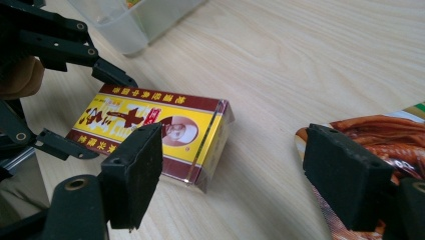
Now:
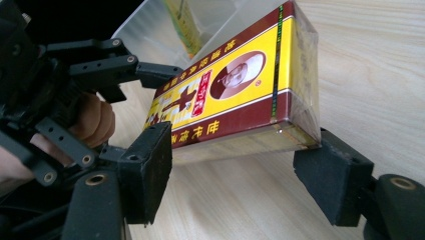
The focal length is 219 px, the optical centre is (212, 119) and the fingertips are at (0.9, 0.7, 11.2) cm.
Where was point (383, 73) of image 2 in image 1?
[288, 53]
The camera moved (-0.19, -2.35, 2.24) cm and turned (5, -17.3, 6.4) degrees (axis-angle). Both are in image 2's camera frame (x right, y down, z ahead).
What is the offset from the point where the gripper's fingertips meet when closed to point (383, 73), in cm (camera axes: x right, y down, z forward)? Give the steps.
Same point in image 1: (288, 53)
Lens distortion: small
With the camera's turn undone = (288, 53) rotated by (-5, 17.3, -6.4) degrees = (362, 51)
Parallax in y = 51 - 73 = -22 px
Pixels from centre = 51 - 119 = -68 px
Depth = (focal length × move down - pixels from centre × move ahead) / parallax = (219 × (-2.35) - (-68) × 2.24) / (-22) = (-514.65 - (-152.32)) / (-22) = -362.33 / (-22) = 16.5 cm
Right of the camera ≈ 13.1 cm
Down from the camera ≈ -3.6 cm
Offset = (right, down, depth) - fingertips = (13.1, -3.6, 16.5) - (0.9, 0.7, 11.2) = (12.2, -4.3, 5.3) cm
Is that point where the fingertips would close? no
